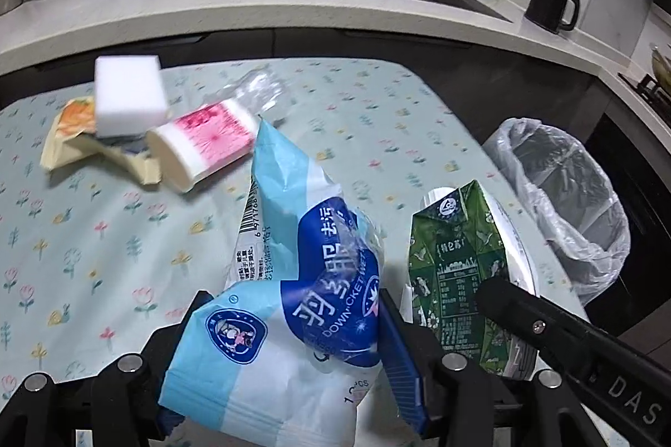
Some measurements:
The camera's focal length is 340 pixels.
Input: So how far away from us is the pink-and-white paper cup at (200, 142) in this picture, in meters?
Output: 0.262 meters
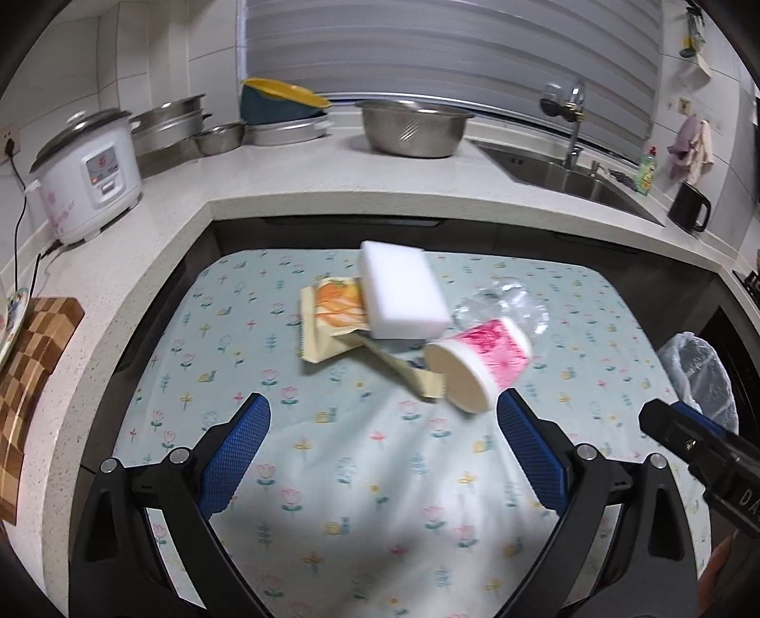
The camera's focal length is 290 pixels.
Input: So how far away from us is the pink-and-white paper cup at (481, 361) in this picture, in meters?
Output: 0.222 meters
